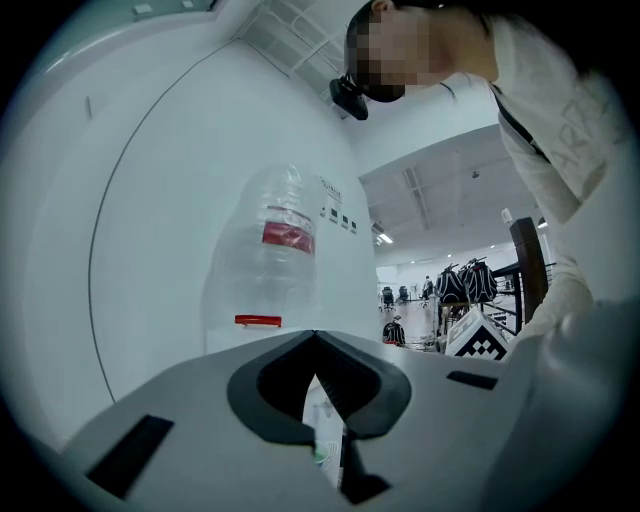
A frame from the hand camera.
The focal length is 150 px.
Which is farther away in this picture, the surface at <440, 200> or the surface at <278, 230>?
The surface at <440, 200>.
How far is it from the surface at <341, 131> over to the bottle seen at <269, 250>?
About 185.6 centimeters.
Check whether the bottle seen at <269, 250> lies at a greater depth than the surface at <341, 131>.
No.
